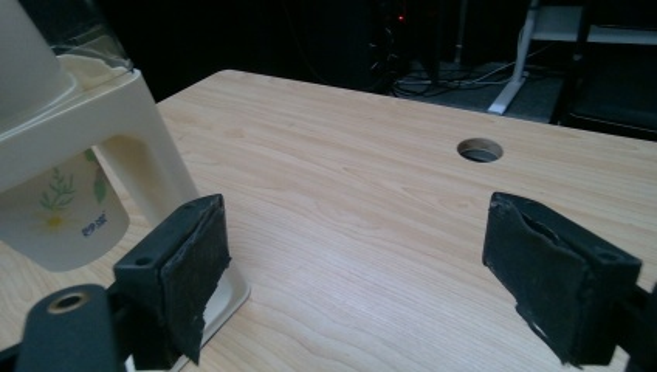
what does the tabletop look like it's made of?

light wood or wood laminate

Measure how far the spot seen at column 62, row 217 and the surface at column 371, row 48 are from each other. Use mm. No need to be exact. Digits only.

1694

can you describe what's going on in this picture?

a gripper with two dark jaws is held open over a pale wood-look table. on the left there's a cream-colored appliance or dispenser with a flower-decorated cup-like part. the background is dark, with some cables and a light-colored table leg on the floor.

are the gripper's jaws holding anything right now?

no, there's nothing between the jaws.

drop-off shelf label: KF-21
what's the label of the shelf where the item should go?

it should go to the shelf labeled KF-21.

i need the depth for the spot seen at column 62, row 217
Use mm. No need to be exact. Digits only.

171

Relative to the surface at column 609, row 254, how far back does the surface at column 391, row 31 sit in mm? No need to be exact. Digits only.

1771

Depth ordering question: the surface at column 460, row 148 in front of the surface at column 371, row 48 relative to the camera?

Yes.

